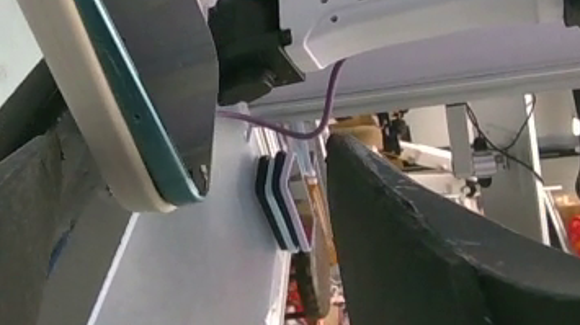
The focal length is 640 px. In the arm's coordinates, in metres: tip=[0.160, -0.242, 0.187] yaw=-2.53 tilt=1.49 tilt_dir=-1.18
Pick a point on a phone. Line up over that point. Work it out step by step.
Phone: at (139, 141)
Going straight down, the gripper lands: left of the picture
Offset right in the picture ≈ 0.006 m
Offset up in the picture ≈ 0.007 m
Picture right, in the arm's axes = (cos(yaw), sin(yaw)) = (cos(-2.53), sin(-2.53)) = (-0.819, -0.574)
Picture up, in the arm's axes = (-sin(yaw), cos(yaw)) = (0.574, -0.819)
Move = offset right × picture right + offset up × picture up = 0.006 × (-0.819, -0.574) + 0.007 × (0.574, -0.819) = (-0.001, -0.009) m
New position = tip + move = (0.160, -0.242) + (-0.001, -0.009) = (0.159, -0.251) m
Distance to move = √((-0.001)² + (-0.009)²) = 0.009 m
Lined up before the move (within 0.02 m)? 0.009 < 0.02, so yes
